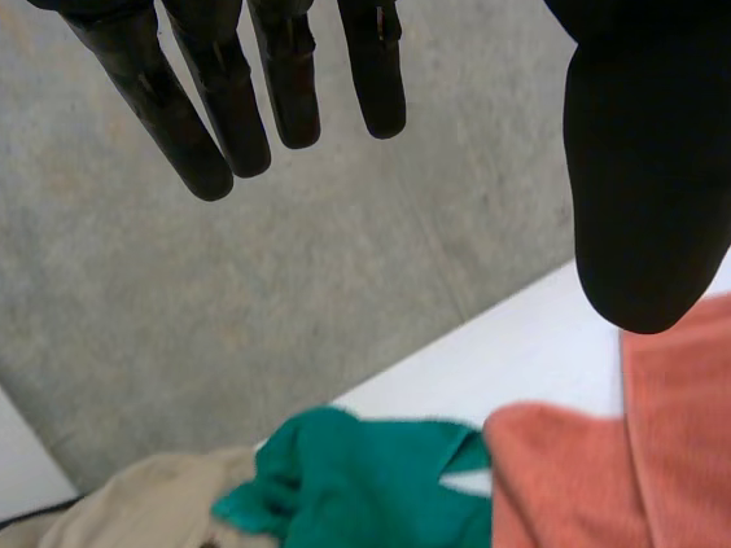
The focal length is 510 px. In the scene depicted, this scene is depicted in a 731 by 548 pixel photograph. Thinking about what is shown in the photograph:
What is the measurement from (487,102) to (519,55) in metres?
0.085

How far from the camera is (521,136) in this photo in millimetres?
747

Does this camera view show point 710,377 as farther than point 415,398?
No

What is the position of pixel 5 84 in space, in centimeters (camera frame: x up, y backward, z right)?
(21.3, -57.3, -40.3)

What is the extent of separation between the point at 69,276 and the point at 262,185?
25.7cm

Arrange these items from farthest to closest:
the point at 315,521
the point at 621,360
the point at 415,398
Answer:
the point at 415,398 > the point at 621,360 > the point at 315,521

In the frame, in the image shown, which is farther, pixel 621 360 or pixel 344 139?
pixel 344 139

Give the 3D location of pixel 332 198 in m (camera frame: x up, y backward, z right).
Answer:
(0.101, -0.687, -0.044)

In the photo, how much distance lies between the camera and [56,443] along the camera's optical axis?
64.0cm

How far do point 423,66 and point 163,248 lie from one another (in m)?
0.419

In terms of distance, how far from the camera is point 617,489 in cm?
33.7

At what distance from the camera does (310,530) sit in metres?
0.357

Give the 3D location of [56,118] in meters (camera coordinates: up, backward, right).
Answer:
(0.180, -0.590, -0.358)

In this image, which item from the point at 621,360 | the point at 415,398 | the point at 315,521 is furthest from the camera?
the point at 415,398

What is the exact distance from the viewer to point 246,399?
69.3 cm

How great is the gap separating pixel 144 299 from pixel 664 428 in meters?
0.574

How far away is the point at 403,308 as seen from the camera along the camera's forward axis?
735 mm

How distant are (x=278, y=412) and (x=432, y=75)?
513 mm

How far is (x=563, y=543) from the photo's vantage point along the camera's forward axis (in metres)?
0.314

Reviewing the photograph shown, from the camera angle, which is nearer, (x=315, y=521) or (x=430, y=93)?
(x=315, y=521)

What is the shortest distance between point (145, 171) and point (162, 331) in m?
0.201

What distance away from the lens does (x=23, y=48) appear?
1.878 ft

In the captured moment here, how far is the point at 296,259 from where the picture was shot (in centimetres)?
68.5
